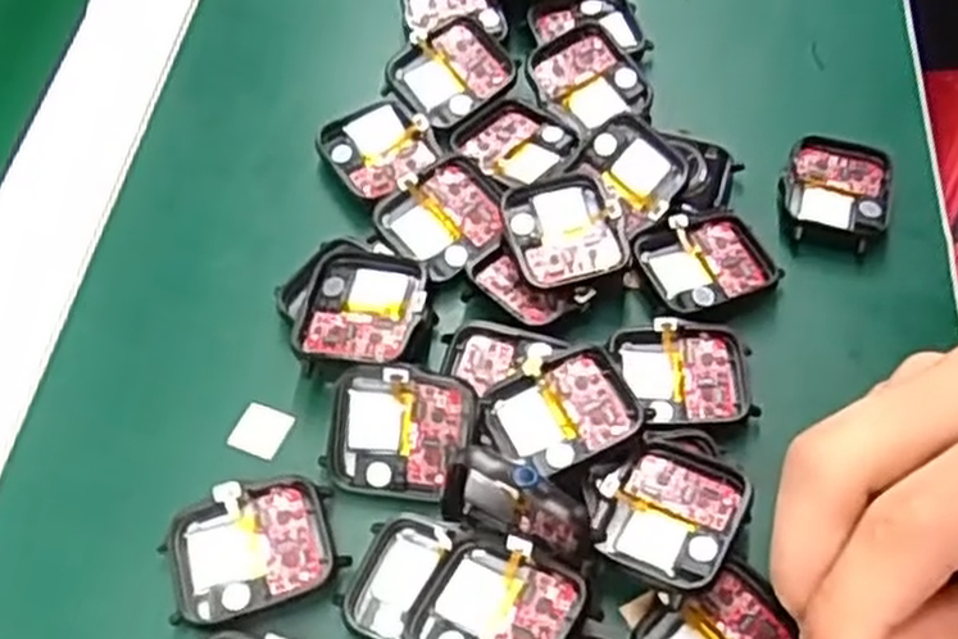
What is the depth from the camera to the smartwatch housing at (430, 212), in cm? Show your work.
Edges: (396, 254), (487, 177)
Real size parallel to the image plane: about 4.1 cm
Size in the image = sqrt((487 - 396)^2 + (254 - 177)^2) = 119 px
Focal length: about 960 px
Depth = focal length * real size / size in the image = 960 * 4.1 / 119 = 33.1 cm
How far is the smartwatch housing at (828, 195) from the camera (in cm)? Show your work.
Edges: (834, 138), (834, 248)
Real size parallel to the image plane: about 3.9 cm
Size in the image = 248 - 138 = 110 px
Depth = focal length * real size / size in the image = 960 * 3.9 / 110 = 34.0 cm
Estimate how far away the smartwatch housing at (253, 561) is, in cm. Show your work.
Edges: (166, 552), (336, 552)
Real size parallel to the image plane: about 4.7 cm
Size in the image = 336 - 166 = 170 px
Depth = focal length * real size / size in the image = 960 * 4.7 / 170 = 26.5 cm
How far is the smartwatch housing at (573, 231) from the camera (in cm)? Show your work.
Edges: (543, 181), (586, 284)
Real size parallel to the image plane: about 3.7 cm
Size in the image = sqrt((586 - 543)^2 + (284 - 181)^2) = 112 px
Depth = focal length * real size / size in the image = 960 * 3.7 / 112 = 31.7 cm
